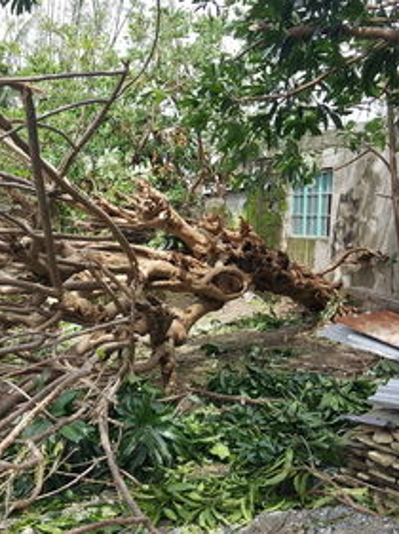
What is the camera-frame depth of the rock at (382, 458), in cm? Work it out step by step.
Edges: (366, 453), (395, 462)
Actual size across the view ≈ 15.8 cm
Size in pixels = √((395 − 366)² + (462 − 453)²) = 30 px
Focal length ≈ 630 px
Distance from the camera = focal length × actual size ÷ size in pixels = 630 × 15.8 ÷ 30 = 331.8 cm
